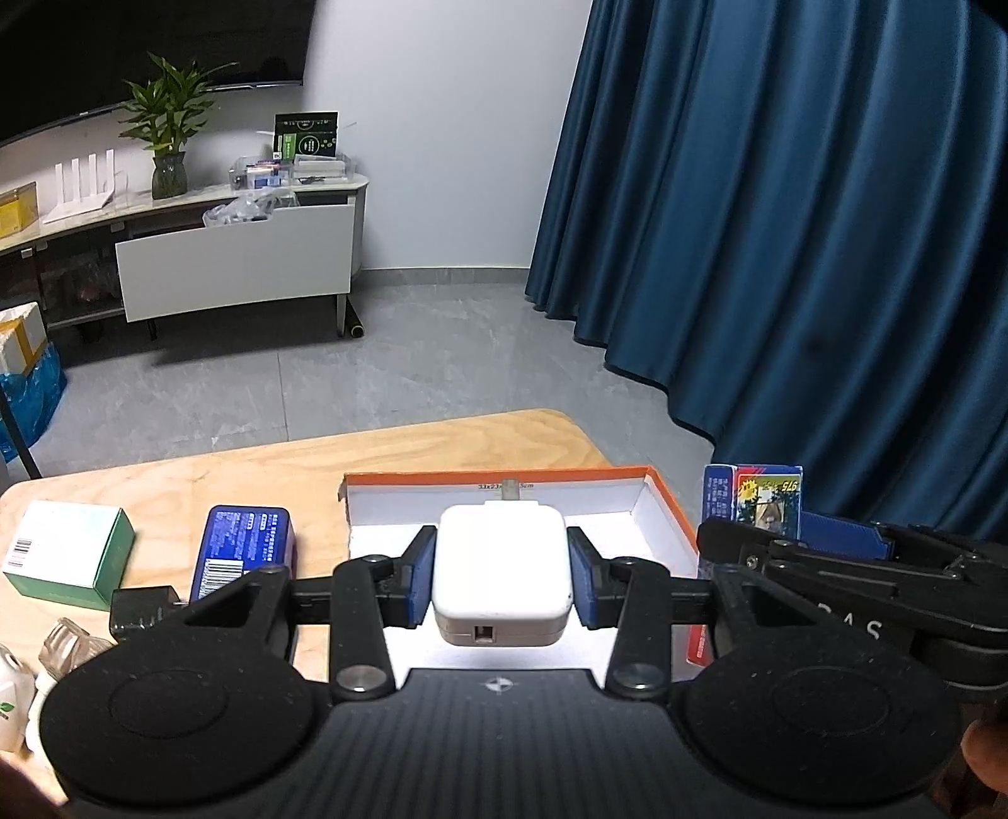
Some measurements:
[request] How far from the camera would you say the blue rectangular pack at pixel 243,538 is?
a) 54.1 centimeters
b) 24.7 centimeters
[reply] b)
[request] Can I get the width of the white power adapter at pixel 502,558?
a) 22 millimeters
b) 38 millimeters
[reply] b)
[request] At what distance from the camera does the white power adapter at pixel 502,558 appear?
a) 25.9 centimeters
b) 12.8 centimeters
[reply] b)
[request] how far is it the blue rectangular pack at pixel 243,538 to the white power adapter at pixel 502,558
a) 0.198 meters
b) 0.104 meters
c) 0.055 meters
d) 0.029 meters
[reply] a)
